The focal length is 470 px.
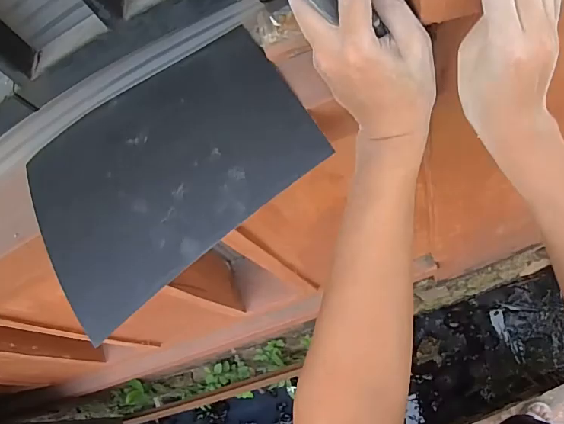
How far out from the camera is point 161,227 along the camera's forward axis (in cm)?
38.9

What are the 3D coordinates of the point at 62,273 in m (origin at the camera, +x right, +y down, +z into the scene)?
(-0.215, 0.053, 0.414)

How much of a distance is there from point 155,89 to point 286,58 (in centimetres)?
13.4

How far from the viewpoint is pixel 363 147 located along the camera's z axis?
1.192 feet

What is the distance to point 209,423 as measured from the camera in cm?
178.0

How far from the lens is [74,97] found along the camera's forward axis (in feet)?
1.38

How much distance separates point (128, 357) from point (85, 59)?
1012mm

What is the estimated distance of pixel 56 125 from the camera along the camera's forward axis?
1.488 ft

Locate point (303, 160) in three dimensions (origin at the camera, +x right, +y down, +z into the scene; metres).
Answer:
(0.016, -0.041, 0.374)

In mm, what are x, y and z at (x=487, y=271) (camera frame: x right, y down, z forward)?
(683, 197, 1450)

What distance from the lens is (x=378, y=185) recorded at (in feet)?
1.11

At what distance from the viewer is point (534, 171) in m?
0.32

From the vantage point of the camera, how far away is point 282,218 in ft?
2.21

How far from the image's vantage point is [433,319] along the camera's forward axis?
5.446 feet
